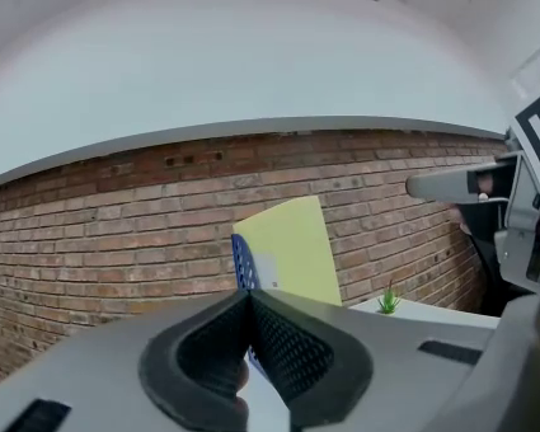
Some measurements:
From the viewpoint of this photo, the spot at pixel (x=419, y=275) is 74.1 cm away.
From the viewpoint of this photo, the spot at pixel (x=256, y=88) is 57.9 cm away.
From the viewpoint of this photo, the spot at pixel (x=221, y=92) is 55.9 cm away.
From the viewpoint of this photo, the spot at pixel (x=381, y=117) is 65.3 cm away.
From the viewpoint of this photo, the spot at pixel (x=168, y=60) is 54.8 cm away.
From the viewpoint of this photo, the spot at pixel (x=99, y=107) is 48.6 cm away.
